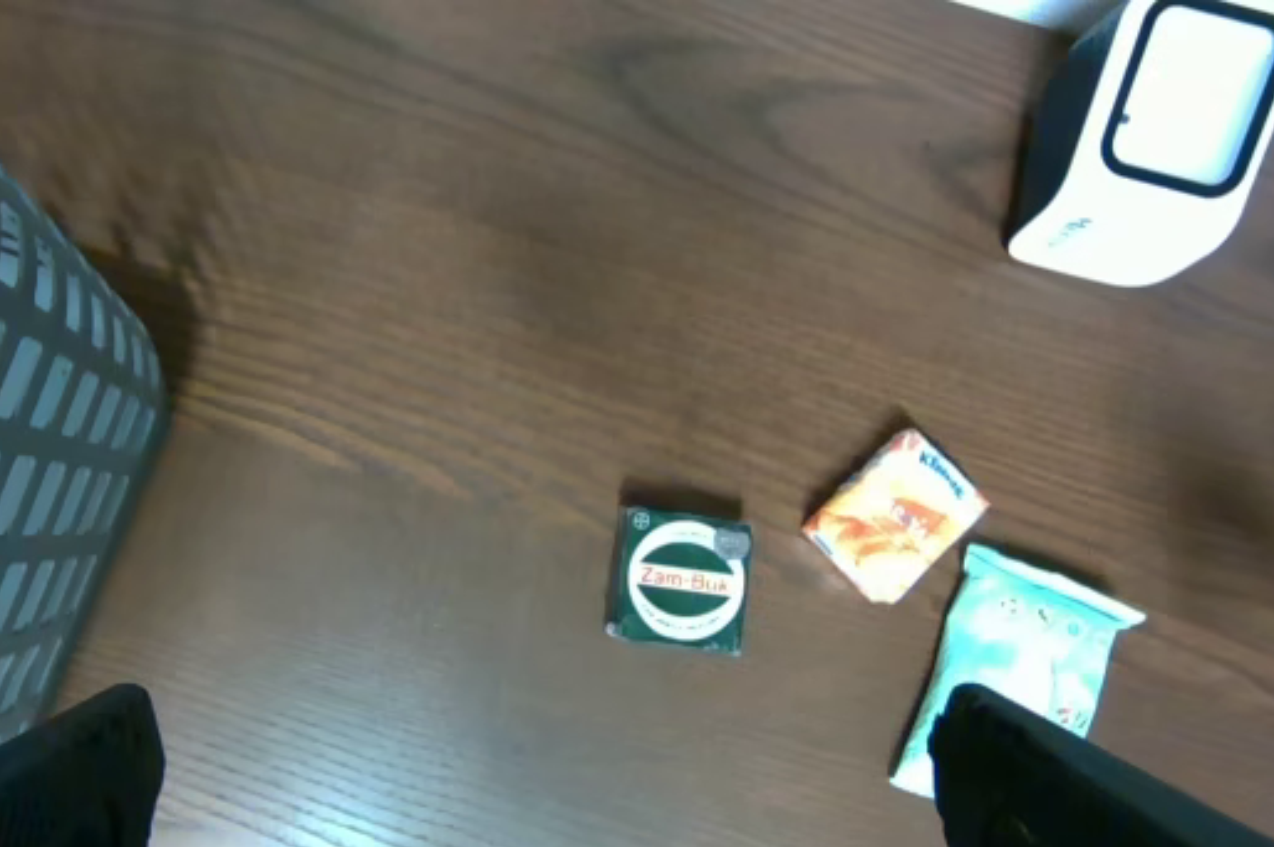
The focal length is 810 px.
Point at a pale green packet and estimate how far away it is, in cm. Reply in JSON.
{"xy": [1032, 622], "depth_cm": 39.0}
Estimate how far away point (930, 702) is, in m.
0.403
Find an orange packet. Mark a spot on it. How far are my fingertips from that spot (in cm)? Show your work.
Where the fingertips would meet: at (528, 732), depth ≈ 9.5 cm
Orange packet: at (905, 508), depth ≈ 39.3 cm
Forward = object depth − fingertip depth = 39.3 − 9.5 = 29.8 cm
Right of the fingertips ≈ 18.2 cm
Down from the fingertips ≈ -0.4 cm
Straight-line distance = √(forward² + right² + down²) = √(29.8² + 18.2² + (-0.4)²) = 34.9 cm
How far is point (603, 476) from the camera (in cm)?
41.6
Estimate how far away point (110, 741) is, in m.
0.088
